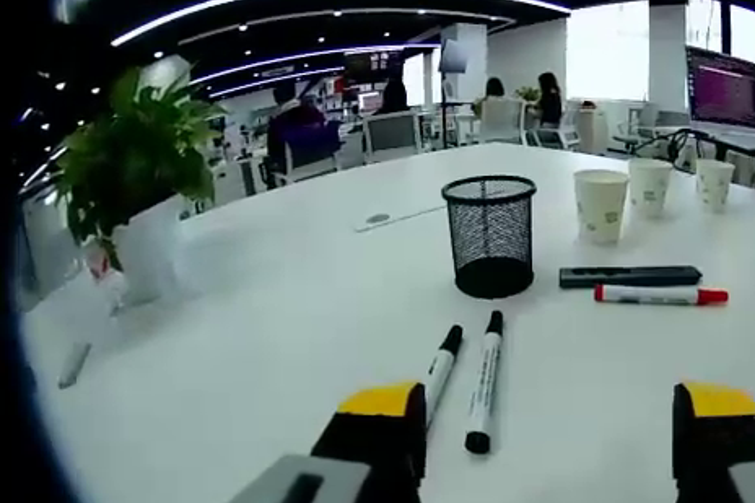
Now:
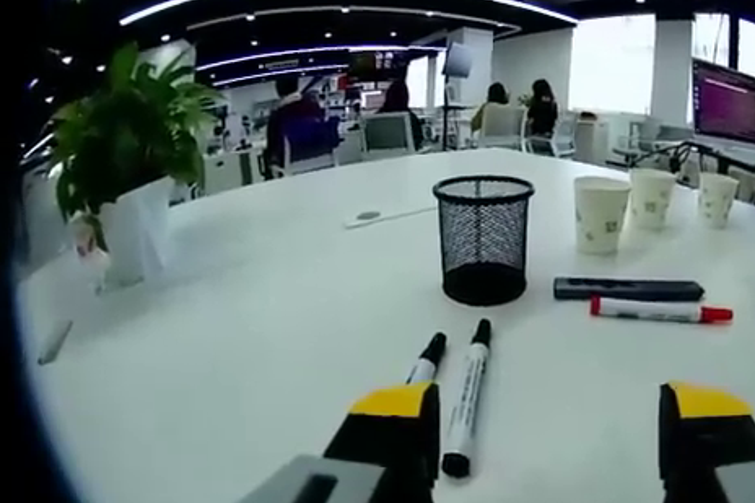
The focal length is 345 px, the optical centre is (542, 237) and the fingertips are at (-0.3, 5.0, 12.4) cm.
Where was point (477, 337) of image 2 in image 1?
[491, 327]
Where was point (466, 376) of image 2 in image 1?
[483, 363]
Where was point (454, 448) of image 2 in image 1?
[477, 427]
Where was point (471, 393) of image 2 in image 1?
[488, 378]
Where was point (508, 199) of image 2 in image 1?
[512, 198]
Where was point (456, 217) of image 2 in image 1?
[464, 217]
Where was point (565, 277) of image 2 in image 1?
[569, 267]
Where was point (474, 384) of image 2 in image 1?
[490, 370]
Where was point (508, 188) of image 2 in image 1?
[512, 186]
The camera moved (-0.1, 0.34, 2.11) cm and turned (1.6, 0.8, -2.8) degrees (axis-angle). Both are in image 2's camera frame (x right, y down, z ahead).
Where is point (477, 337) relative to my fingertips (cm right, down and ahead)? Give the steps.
In image 1: (491, 327)
Lens distortion: small
Without the rotation = (491, 327) rotated by (-1.6, -0.8, 2.8) degrees = (481, 335)
Shift in x = 481 - 477 = 4 px, too small to triangulate
Depth ≈ 24.0 cm
Right of the camera ≈ -4.7 cm
Down from the camera ≈ 7.3 cm
From the fingertips = (right, down, depth) - fingertips = (-4.7, 7.3, 24.0) - (-0.3, 5.0, 12.4) = (-4.4, 2.3, 11.6) cm
If I closed now, would that point be between the fingertips? no
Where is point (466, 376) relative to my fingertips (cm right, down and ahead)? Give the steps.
In image 1: (483, 363)
Lens distortion: small
Without the rotation = (483, 363) rotated by (-1.6, -0.8, 2.8) degrees = (471, 371)
Shift in x = 471 - 466 = 5 px, too small to triangulate
Depth ≈ 20.1 cm
Right of the camera ≈ -4.8 cm
Down from the camera ≈ 8.8 cm
From the fingertips = (right, down, depth) - fingertips = (-4.8, 8.8, 20.1) - (-0.3, 5.0, 12.4) = (-4.5, 3.8, 7.7) cm
If I closed now, would that point be between the fingertips? no
